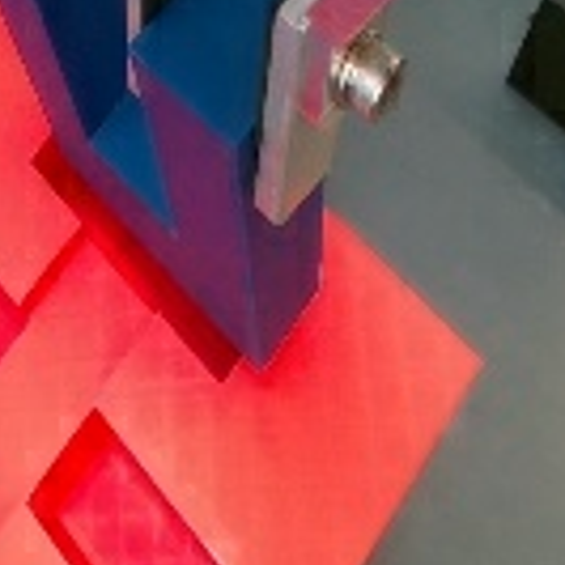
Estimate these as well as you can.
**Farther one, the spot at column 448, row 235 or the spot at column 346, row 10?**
the spot at column 448, row 235

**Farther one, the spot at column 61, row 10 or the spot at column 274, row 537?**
the spot at column 274, row 537

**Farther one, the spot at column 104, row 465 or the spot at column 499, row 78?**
the spot at column 499, row 78

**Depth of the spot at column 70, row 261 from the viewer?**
0.252 m

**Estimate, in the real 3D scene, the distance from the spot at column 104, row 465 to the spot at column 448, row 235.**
0.168 m

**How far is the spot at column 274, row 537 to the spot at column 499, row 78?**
0.207 m

